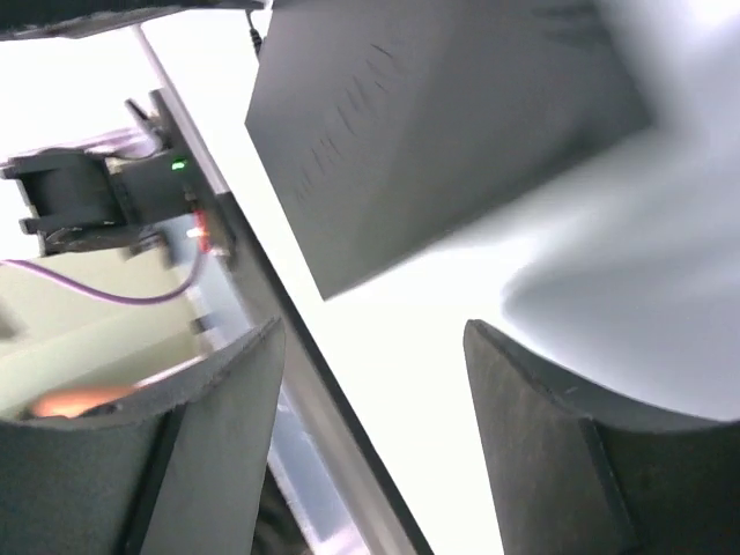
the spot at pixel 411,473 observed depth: 11.0 in
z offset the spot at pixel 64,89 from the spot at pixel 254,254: 8.8 in
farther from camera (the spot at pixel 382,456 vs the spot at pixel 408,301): the spot at pixel 382,456
